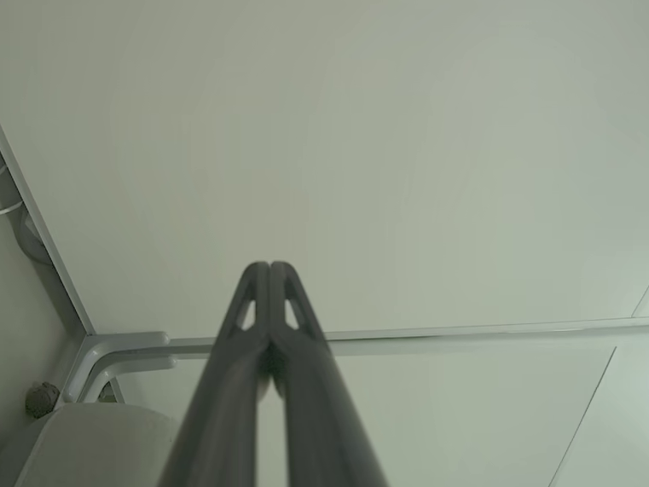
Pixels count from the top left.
Estimate depth: pixel column 640, row 459. In inches, please.

47.4

How far does pixel column 133, row 118 sit from pixel column 101, row 200, in inches?

6.7

Say whether pixel column 490, row 103 is located less than 18 inches from the camera that shot this.

no

Length of the straight line joining pixel column 490, row 103 and pixel column 449, row 50, in inches?

4.2

Along the viewing direction, how far away is pixel column 101, row 200, in inches?

27.6

Determine whether pixel column 357, row 346 is located at a distance greater than 90 inches from the camera.

no

Can you tell how far pixel column 285, row 113 is from the camera, in inches?

25.4

Pixel column 449, row 50 is how far from the camera, in inches?

24.2

